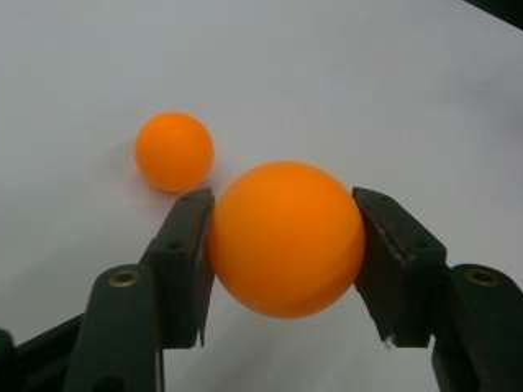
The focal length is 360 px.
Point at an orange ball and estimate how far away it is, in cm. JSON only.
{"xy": [174, 145], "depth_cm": 16.7}
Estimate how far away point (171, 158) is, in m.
0.167
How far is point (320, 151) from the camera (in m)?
0.233
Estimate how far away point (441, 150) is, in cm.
25.9
